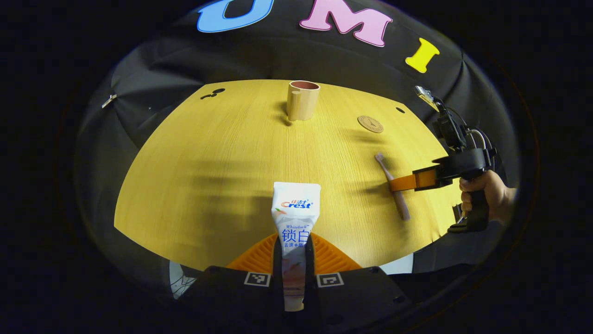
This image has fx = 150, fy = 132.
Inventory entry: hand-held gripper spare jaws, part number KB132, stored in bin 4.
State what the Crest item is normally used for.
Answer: Cleaning teeth
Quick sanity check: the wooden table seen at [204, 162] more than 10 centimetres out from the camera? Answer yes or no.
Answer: yes
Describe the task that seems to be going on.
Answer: Two grippers seem to be picking up toothpaste and a toothbrush from the table.
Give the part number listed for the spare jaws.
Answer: The part number listed for the spare jaws is KB132.
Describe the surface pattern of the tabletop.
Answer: Fine wood grain
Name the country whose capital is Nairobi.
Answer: Nairobi is the capital of Kenya.
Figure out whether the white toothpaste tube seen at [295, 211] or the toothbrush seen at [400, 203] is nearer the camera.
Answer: the white toothpaste tube
